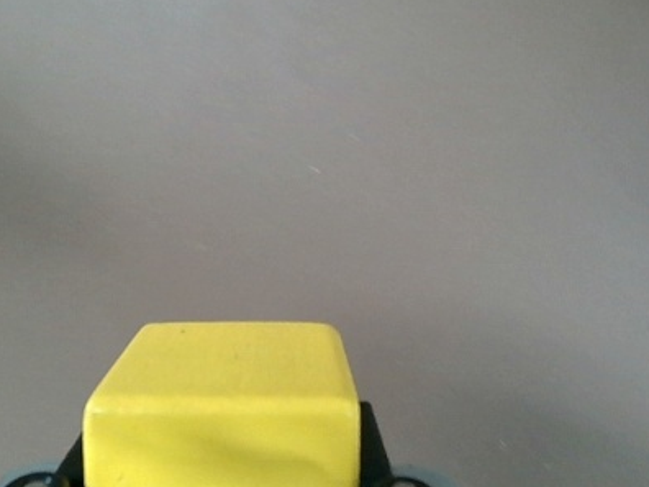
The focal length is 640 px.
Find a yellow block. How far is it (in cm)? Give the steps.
Pixel: (222, 427)
Opposite edges: (84, 459), (358, 459)
Size in the image = 358 - 84 = 274 px
Physical size: about 4.9 cm
Distance from the camera = focal length * physical size / size in the image = 640 * 4.9 / 274 = 11.4 cm
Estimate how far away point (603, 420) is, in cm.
41.8
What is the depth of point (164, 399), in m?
0.114
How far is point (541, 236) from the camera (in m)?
0.414
